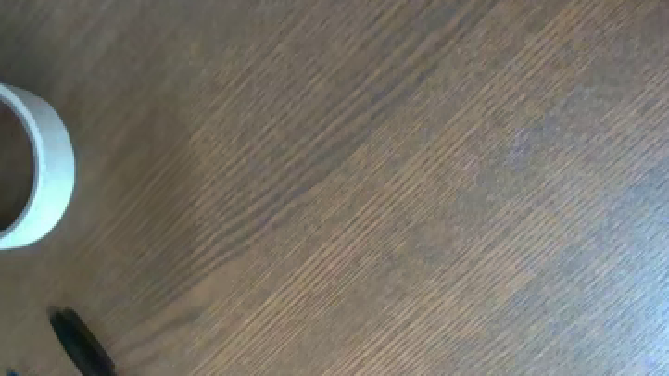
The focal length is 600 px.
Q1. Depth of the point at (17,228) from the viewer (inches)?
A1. 11.7

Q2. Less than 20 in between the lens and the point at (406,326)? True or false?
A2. True

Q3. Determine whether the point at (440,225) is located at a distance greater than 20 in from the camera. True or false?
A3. False

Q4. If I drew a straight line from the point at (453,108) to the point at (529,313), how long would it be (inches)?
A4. 4.0

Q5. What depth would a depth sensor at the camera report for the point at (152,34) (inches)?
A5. 12.3

